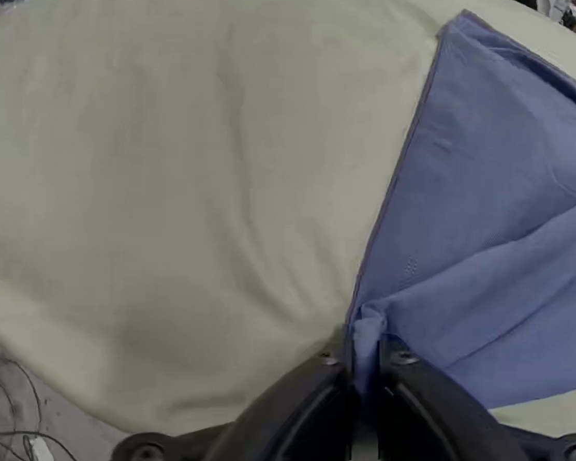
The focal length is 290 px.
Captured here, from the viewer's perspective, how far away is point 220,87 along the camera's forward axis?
0.519ft

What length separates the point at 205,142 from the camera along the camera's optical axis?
0.481 feet

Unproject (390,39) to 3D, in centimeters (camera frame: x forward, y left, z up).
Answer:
(19.7, -7.7, 15.7)

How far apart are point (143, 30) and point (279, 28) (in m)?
0.118

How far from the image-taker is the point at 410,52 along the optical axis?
190 mm

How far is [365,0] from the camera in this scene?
0.242 metres

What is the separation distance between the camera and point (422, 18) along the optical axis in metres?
0.231

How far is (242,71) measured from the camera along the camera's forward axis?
16.4 cm

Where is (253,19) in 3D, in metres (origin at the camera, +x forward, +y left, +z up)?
(0.201, 0.038, 0.168)

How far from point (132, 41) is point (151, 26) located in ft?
0.084

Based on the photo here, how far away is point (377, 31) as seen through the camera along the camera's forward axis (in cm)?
20.2

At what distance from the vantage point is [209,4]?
219 millimetres

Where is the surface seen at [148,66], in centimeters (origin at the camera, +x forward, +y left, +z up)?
(17.0, 10.1, 10.6)

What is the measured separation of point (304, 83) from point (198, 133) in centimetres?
6.8

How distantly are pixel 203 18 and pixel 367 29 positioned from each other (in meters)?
0.140

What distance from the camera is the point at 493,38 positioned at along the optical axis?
20.7cm

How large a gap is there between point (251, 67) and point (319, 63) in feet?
0.144
